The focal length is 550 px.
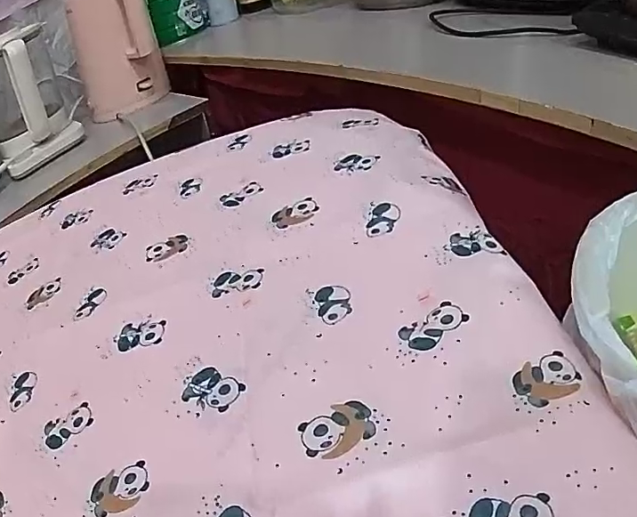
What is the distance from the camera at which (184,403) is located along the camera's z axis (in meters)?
0.283

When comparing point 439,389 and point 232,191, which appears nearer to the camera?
point 439,389

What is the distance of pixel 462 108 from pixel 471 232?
0.238 metres

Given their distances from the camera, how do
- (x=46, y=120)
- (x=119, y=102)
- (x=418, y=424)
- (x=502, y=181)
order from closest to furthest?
(x=418, y=424) < (x=502, y=181) < (x=46, y=120) < (x=119, y=102)

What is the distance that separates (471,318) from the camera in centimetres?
27.7

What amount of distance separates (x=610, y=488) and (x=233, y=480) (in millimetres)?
168

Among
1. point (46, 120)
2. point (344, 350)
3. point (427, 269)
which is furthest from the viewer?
point (46, 120)

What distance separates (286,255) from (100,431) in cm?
16.5

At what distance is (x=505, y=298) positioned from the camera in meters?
0.287

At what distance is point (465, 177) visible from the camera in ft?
2.228

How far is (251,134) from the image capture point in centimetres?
55.6

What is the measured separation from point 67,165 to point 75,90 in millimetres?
255

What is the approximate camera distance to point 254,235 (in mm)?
398

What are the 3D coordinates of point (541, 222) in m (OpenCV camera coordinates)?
(0.265, -0.051, 0.624)

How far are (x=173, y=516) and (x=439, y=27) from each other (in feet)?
2.173

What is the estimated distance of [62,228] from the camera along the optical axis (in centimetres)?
50.4

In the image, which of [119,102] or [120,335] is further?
[119,102]

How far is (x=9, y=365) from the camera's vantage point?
353mm

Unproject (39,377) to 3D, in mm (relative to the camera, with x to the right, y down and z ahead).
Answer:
(-194, 68, 334)

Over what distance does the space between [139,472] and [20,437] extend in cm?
10.6

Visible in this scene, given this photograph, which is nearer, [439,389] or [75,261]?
[439,389]

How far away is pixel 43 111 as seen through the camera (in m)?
0.763

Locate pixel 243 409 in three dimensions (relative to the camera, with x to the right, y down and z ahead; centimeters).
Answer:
(-4.0, 7.4, 26.9)
